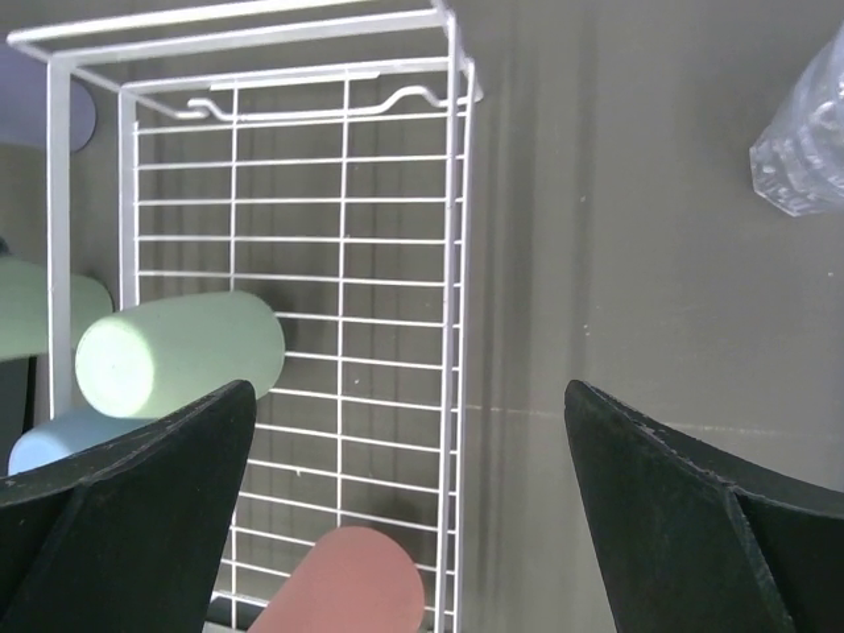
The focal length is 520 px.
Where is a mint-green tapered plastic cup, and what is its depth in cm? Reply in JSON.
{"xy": [153, 356], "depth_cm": 26.1}
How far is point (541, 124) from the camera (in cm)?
34.3
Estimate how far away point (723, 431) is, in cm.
32.0
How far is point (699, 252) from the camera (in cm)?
32.0
